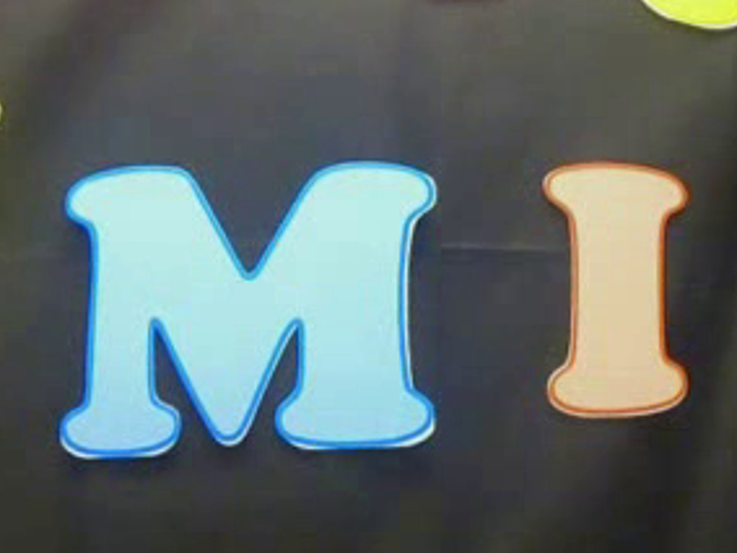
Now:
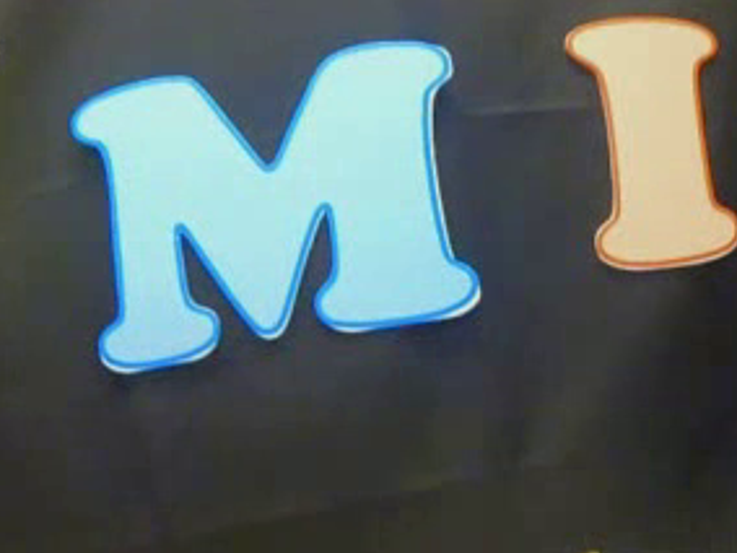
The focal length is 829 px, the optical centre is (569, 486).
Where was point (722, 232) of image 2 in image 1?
[669, 386]
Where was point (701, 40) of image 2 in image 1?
[672, 192]
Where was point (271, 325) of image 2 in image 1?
[230, 432]
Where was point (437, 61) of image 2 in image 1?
[422, 188]
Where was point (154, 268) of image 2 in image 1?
[125, 358]
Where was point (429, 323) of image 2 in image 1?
[382, 449]
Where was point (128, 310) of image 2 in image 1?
[94, 396]
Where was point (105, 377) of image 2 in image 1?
[62, 459]
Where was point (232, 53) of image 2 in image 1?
[230, 151]
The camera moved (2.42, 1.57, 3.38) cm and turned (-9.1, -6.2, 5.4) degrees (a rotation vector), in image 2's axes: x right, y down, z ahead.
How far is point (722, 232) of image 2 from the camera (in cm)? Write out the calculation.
Same point in image 1: (669, 386)
Lens distortion: too large to triangulate
Estimated depth ≈ 84.3 cm
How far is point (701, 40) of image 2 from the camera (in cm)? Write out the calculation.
Same point in image 1: (672, 192)
Lens distortion: too large to triangulate
Estimated depth ≈ 78.7 cm
